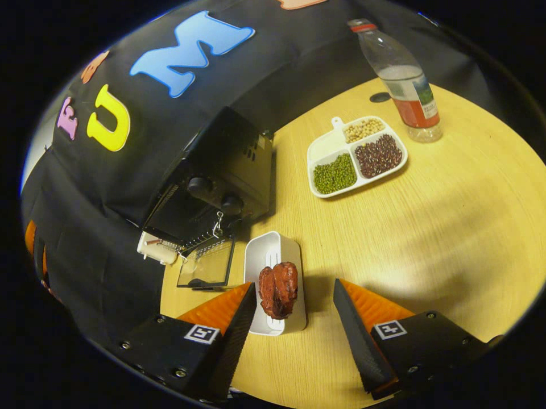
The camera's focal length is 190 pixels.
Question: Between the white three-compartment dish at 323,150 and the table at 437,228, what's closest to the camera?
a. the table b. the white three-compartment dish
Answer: a.

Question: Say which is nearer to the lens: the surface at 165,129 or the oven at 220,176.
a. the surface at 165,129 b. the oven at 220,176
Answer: b.

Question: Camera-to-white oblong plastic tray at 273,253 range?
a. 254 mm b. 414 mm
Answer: a.

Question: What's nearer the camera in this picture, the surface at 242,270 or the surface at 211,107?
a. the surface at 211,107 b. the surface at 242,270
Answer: b.

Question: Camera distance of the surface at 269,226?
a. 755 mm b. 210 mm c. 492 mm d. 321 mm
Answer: d.

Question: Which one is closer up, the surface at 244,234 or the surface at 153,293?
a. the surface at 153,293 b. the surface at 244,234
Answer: b.

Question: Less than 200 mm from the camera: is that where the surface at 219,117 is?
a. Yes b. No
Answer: b.

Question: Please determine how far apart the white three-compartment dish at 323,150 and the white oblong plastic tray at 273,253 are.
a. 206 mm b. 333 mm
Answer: a.

